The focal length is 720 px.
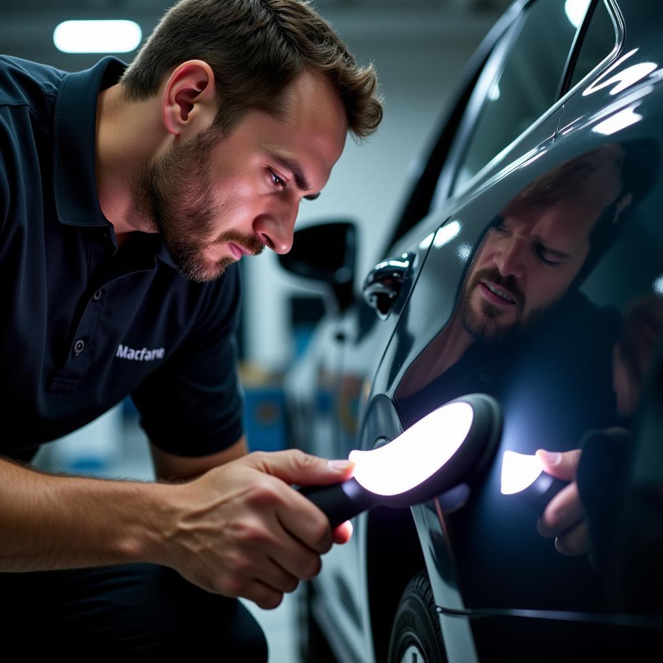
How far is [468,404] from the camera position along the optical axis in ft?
2.10

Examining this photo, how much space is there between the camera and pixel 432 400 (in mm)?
712

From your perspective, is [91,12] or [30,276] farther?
[91,12]

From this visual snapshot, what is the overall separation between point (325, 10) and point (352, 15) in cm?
27

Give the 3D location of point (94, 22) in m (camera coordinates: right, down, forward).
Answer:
(-2.26, -2.94, 6.84)

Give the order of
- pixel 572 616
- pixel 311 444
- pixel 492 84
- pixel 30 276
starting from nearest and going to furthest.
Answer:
pixel 572 616, pixel 30 276, pixel 492 84, pixel 311 444

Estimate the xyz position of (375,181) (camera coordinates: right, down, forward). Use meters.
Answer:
(0.47, -1.62, 7.76)

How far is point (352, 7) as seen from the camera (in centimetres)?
694

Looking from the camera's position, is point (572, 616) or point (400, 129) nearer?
point (572, 616)

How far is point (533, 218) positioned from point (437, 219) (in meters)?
0.38

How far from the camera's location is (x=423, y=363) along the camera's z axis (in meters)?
0.75

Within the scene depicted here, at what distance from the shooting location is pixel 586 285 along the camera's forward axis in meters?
0.57

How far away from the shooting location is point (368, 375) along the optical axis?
1.14 m

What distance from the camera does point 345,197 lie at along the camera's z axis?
25.4 feet

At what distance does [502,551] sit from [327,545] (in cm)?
22

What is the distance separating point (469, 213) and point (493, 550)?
38 centimetres

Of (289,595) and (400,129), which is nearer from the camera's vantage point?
(289,595)

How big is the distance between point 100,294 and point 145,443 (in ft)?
19.7

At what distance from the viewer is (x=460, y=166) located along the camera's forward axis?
1443mm

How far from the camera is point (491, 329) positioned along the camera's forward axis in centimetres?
66

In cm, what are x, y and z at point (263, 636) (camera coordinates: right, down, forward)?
(-12, 55, 129)

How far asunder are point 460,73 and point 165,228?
24.0ft

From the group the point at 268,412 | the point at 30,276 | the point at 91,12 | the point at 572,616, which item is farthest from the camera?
the point at 91,12
